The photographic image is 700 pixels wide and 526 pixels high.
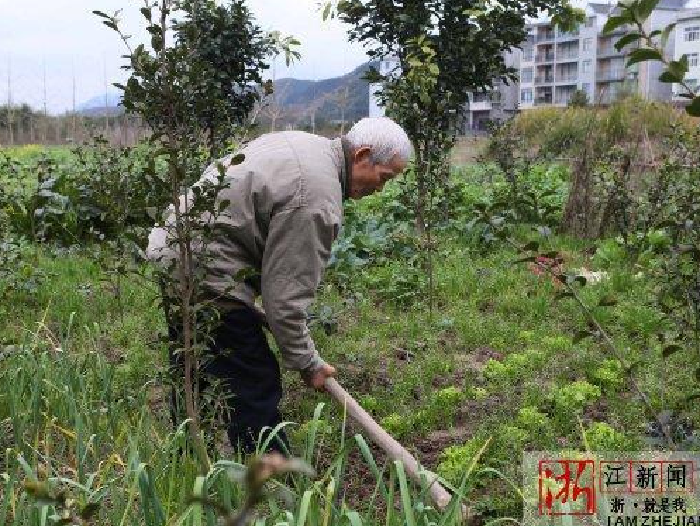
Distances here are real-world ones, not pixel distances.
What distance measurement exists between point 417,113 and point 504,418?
265cm

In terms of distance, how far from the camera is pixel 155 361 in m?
4.53

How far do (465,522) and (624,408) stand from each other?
148 cm

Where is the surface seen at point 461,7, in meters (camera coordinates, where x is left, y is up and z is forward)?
(-0.80, 1.83, 5.61)

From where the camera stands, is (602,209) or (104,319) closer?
(104,319)

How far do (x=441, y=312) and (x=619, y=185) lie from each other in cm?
281

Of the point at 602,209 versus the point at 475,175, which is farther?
the point at 475,175

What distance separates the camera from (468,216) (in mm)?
8400

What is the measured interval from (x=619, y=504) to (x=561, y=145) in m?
16.7

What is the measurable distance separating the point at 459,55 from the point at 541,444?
3.23 m

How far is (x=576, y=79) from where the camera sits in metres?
72.2

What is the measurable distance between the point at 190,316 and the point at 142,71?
0.88 meters

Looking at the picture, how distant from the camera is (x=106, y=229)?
25.5ft

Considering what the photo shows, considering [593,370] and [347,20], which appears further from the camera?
[347,20]

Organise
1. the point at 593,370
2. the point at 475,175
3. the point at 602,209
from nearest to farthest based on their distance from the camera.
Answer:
the point at 593,370, the point at 602,209, the point at 475,175

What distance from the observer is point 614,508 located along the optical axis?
2378 mm

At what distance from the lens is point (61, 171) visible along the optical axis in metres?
8.85

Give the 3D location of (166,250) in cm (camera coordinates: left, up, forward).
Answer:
(77, 5, 326)

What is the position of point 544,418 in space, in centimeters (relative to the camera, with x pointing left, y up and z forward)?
(-87, -70, 351)

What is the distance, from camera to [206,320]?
2738 millimetres

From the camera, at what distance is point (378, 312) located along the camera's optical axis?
18.6 feet

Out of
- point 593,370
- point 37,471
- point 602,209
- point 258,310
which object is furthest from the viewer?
point 602,209

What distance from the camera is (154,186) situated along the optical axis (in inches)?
106
